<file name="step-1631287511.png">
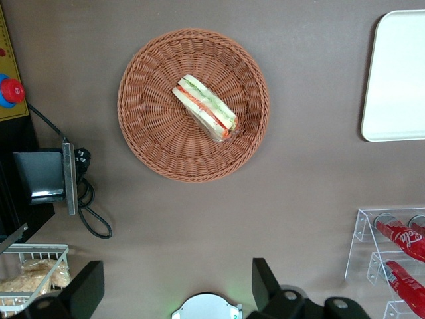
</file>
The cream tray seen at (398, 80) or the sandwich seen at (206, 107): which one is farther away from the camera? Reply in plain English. Of the cream tray seen at (398, 80) and the sandwich seen at (206, 107), the more remote from the camera is the cream tray.
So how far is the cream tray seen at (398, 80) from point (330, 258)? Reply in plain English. distance from the cream tray seen at (398, 80) to point (330, 258) is roughly 46.6 centimetres
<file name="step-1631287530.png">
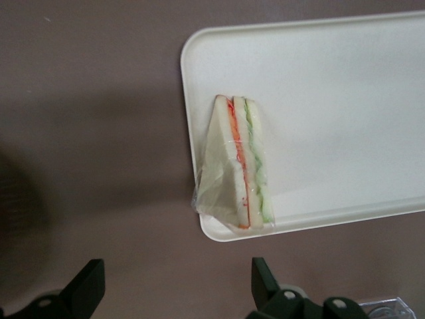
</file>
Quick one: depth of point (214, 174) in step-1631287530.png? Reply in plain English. The image puts point (214, 174) in step-1631287530.png at a depth of 28.8 centimetres.
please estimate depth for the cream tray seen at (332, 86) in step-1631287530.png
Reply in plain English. The depth at the cream tray seen at (332, 86) in step-1631287530.png is 31.1 centimetres.
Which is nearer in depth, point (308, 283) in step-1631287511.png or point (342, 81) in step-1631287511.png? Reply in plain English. Looking at point (308, 283) in step-1631287511.png and point (342, 81) in step-1631287511.png, what sits nearer the lens is point (342, 81) in step-1631287511.png.
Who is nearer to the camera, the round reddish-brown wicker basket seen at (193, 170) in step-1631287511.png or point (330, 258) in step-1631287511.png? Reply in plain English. From the camera's viewpoint, the closer of the round reddish-brown wicker basket seen at (193, 170) in step-1631287511.png and point (330, 258) in step-1631287511.png is the round reddish-brown wicker basket seen at (193, 170) in step-1631287511.png.
